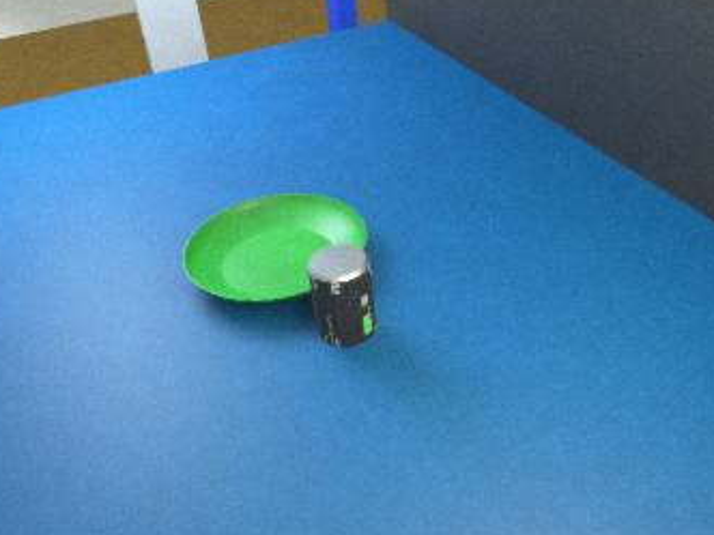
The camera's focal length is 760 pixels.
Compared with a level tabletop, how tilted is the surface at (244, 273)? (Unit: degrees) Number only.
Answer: 0
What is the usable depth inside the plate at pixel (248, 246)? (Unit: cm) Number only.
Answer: 3.3
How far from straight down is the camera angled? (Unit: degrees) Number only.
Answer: 53
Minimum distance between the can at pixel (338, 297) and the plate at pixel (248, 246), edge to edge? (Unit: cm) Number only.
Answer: 2.0
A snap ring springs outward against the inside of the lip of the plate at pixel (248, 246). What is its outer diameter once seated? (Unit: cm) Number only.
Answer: 25.7
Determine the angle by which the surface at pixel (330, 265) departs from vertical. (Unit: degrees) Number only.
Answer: 89
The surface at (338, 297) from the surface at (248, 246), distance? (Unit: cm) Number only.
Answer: 29.0
